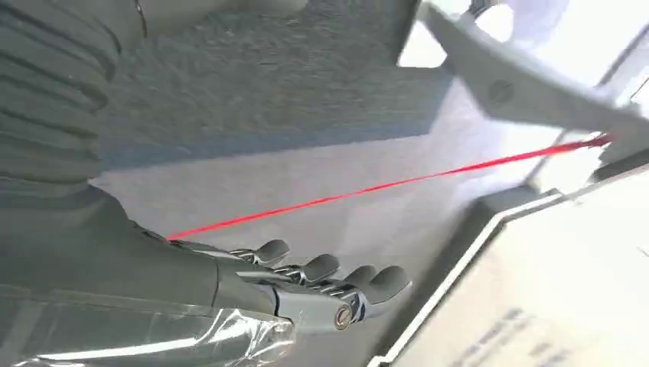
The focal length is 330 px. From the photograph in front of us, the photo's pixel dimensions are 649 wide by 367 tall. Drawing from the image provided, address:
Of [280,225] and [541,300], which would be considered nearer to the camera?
[280,225]

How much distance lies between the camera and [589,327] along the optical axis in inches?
92.78

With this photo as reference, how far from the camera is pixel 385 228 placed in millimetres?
2533

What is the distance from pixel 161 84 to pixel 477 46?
3.635 ft

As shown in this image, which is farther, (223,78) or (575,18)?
(575,18)

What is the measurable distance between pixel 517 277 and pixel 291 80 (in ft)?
8.493

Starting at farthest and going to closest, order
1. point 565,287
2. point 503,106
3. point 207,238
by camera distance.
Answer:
point 565,287 > point 207,238 > point 503,106

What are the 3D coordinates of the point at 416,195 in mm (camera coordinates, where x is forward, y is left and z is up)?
(2413, -668, -68)

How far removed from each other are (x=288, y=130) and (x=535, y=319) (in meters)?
2.615

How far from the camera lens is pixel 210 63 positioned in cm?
113.5

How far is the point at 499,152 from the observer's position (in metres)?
2.596

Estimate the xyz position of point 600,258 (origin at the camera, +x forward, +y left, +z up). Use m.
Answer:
(2.561, -2.153, -0.564)

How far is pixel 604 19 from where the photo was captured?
210.7cm

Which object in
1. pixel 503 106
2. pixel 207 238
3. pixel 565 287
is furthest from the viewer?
pixel 565 287

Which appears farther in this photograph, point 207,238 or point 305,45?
point 207,238

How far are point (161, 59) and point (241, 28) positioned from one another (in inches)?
10.90

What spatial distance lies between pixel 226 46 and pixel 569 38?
2155 millimetres

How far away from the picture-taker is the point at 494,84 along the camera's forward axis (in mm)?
1145

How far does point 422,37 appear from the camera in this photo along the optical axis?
56.32 inches

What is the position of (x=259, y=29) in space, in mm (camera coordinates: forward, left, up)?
(1135, 227, 540)

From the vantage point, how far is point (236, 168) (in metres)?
1.491

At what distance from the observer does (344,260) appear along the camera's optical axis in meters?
2.566

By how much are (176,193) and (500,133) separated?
2.202 m
